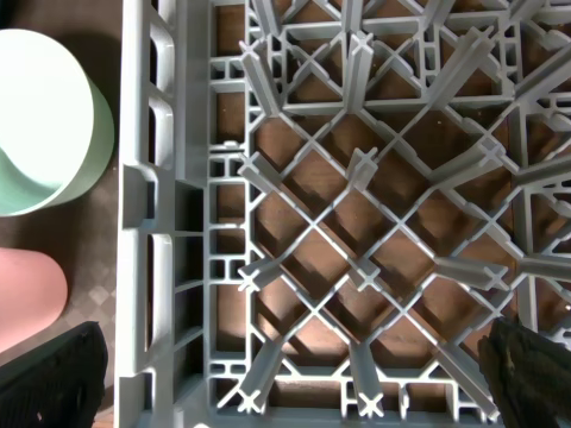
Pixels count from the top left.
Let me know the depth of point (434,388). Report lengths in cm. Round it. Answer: 25 centimeters
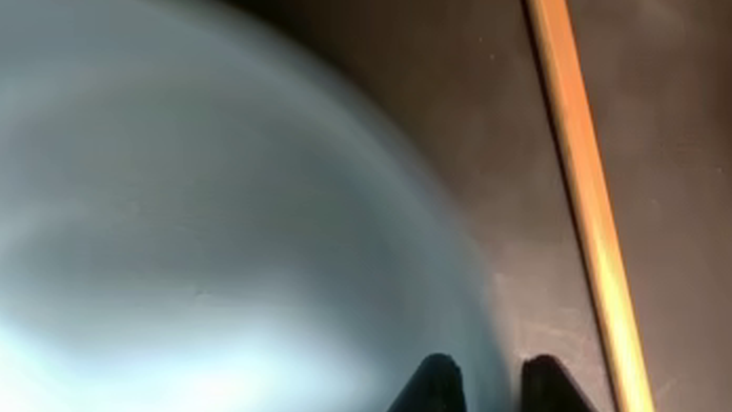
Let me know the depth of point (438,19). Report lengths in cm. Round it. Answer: 14 centimeters
